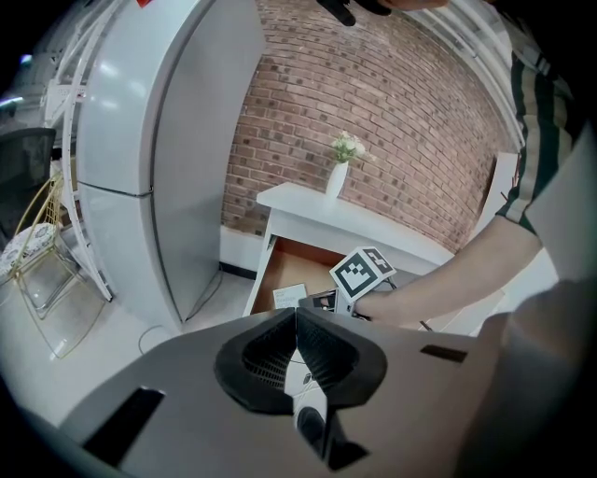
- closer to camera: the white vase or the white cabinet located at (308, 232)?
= white cabinet
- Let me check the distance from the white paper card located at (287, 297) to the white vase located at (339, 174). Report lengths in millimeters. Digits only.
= 632
